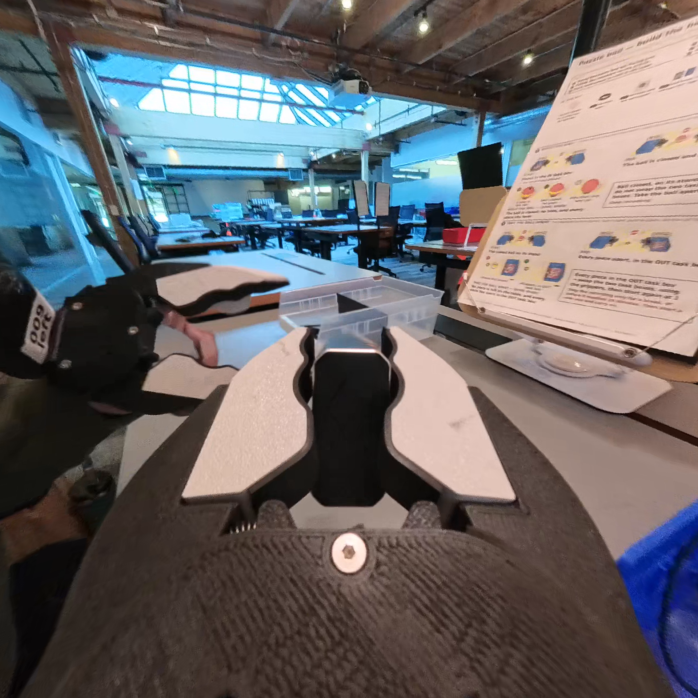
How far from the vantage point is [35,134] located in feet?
15.526

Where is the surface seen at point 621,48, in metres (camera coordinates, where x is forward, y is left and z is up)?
(0.433, -0.404, 0.444)

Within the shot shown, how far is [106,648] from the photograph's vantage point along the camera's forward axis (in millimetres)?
40

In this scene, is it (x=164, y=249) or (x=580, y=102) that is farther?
(x=164, y=249)

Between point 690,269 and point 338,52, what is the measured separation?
634.9 cm

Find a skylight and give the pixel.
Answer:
(230,100)

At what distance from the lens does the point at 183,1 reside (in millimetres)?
3579

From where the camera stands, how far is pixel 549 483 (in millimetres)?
65

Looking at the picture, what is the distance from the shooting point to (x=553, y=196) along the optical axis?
0.442 m

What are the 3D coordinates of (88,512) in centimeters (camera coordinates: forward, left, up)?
(82.8, 73.5, -46.2)

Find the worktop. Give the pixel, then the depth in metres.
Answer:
[604,464], 0.319 metres

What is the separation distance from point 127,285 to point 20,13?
5.717 meters

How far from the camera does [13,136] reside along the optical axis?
446.4 cm

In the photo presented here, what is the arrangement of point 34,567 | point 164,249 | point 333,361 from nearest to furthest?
1. point 333,361
2. point 34,567
3. point 164,249

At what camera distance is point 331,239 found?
12.238 ft

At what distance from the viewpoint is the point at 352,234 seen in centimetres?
339.7

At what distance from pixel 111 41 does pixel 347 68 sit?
3056 mm

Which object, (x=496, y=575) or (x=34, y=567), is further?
(x=34, y=567)

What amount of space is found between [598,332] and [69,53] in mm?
5843
